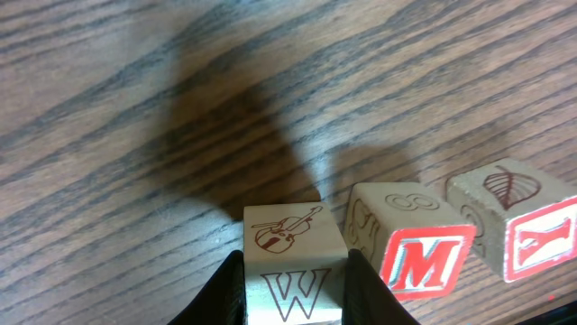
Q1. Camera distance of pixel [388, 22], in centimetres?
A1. 9.0cm

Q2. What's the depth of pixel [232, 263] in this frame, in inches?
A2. 3.3in

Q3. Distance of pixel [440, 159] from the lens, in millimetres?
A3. 114mm

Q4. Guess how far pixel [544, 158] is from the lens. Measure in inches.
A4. 4.9in

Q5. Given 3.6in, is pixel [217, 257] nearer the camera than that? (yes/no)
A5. no

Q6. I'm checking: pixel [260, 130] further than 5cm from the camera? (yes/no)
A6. yes

